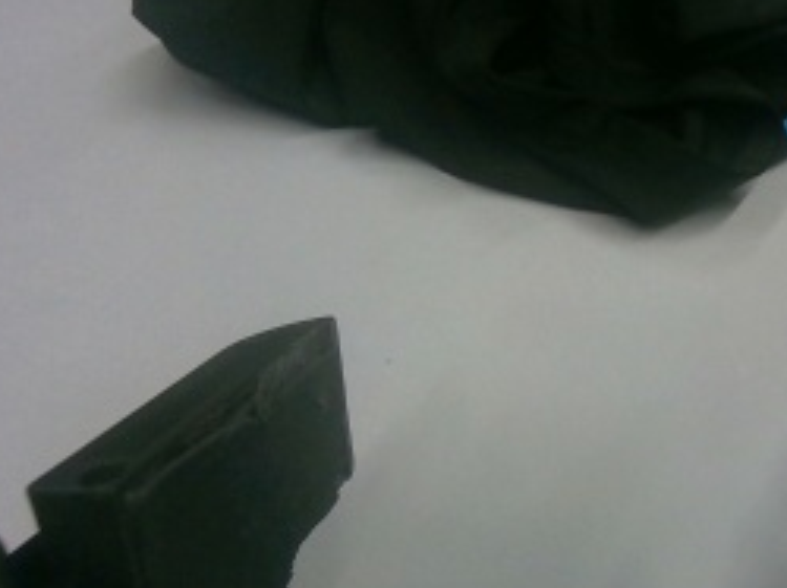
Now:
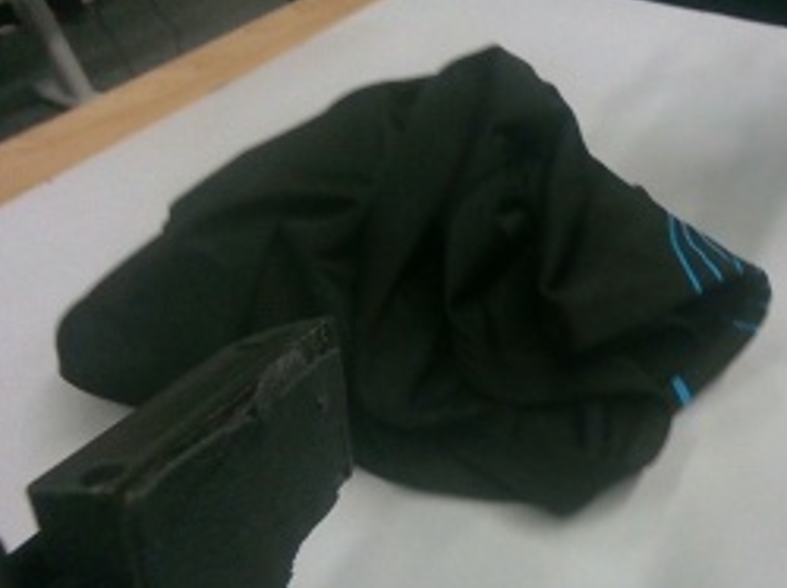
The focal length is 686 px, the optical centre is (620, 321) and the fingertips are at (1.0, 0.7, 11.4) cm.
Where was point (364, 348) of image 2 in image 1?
[445, 16]
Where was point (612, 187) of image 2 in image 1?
out of view
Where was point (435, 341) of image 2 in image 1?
[526, 24]
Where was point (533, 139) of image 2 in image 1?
out of view
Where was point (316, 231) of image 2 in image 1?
out of view
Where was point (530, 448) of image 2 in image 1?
[618, 145]
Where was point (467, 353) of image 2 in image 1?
[560, 38]
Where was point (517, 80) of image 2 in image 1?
out of view
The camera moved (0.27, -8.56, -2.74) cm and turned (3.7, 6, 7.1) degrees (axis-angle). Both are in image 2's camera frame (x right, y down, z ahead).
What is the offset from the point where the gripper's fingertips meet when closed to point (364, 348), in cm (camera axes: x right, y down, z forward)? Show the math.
In image 1: (445, 16)
Lens distortion: small
Corrected for the turn = (445, 16) rotated by (-3.7, -6, -7.1) degrees = (337, 86)
Parallax in y = 86 - 348 = -262 px
Pixels from centre = 86 - 321 = -235 px
Depth = (focal length · move down - pixels from centre · move ahead) / parallax = (686 · (-8.56) - (-235) · (-2.74)) / (-262) = (-5872.16 - 643.9) / (-262) = -6516.06 / (-262) = 24.9 cm
Right of the camera = (x - centre x) · depth / focal length = (364 - 620) · 24.9 / 686 = -9.3 cm
Down from the camera = (y - centre y) · depth / focal length = (348 - 321) · 24.9 / 686 = 1.0 cm
From the fingertips = (right, down, depth) - fingertips = (-9.3, 1.0, 24.9) - (1.0, 0.7, 11.4) = (-10.3, 0.3, 13.5) cm
Is that point where the fingertips would close? no
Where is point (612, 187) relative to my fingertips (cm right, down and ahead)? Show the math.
In image 1: out of view, so can't triangulate
Estimated depth ≈ 30.2 cm
Right of the camera = (x - centre x) · depth / focal length = (612 - 620) · 30.2 / 686 = -0.4 cm
Down from the camera = (y - centre y) · depth / focal length = (187 - 321) · 30.2 / 686 = -5.9 cm
From the fingertips = (right, down, depth) - fingertips = (-0.4, -5.9, 30.2) - (1.0, 0.7, 11.4) = (-1.4, -6.6, 18.8) cm
Is that point where the fingertips would close? no
